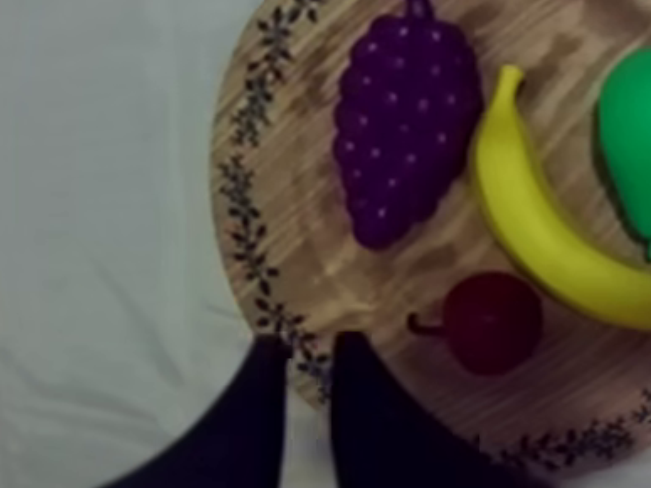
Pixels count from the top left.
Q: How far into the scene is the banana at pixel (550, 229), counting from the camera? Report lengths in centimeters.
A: 28.6 centimeters
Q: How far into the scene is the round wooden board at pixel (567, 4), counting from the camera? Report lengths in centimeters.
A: 30.2 centimeters
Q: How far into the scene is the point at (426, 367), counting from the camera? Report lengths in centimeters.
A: 34.9 centimeters
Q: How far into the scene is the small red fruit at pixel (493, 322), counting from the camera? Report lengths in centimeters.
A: 29.4 centimeters
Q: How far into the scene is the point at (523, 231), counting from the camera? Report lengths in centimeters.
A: 29.1 centimeters
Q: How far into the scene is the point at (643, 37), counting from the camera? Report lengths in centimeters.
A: 28.7 centimeters
